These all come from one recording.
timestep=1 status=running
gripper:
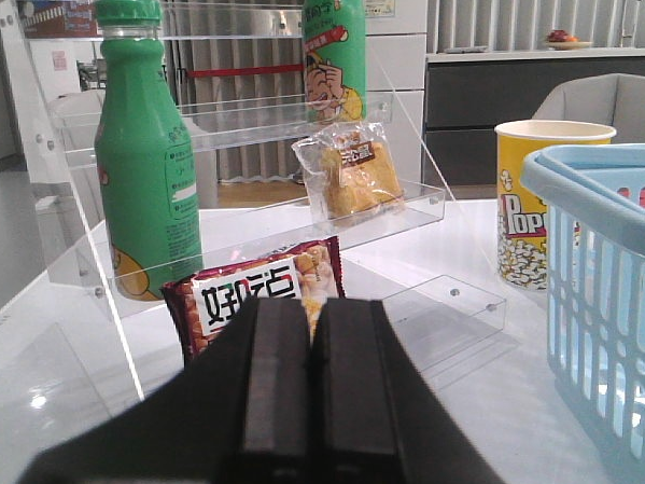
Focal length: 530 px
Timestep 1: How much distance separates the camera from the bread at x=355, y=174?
About 50.2 cm from the camera.
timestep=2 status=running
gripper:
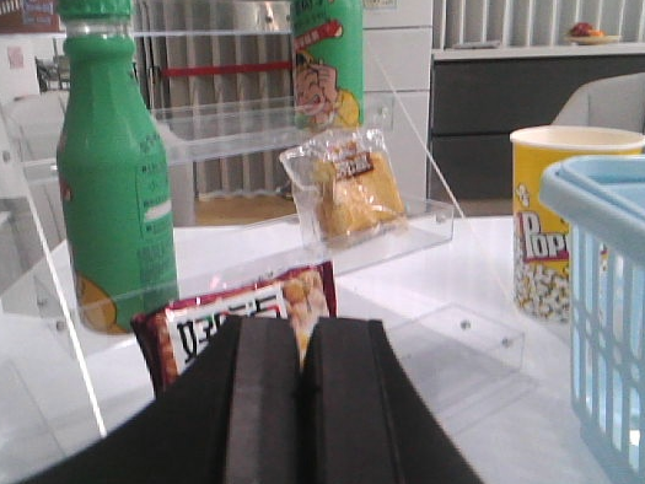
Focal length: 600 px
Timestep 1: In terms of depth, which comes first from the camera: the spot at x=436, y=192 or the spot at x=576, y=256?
Pretty sure it's the spot at x=576, y=256.
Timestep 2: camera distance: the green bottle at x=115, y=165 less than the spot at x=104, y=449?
No
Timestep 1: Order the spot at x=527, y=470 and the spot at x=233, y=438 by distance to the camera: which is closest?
The spot at x=233, y=438, by the look of it.
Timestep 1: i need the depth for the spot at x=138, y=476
6.0 cm.
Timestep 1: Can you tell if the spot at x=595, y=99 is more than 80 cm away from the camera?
Yes
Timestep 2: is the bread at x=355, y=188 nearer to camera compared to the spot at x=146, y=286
No
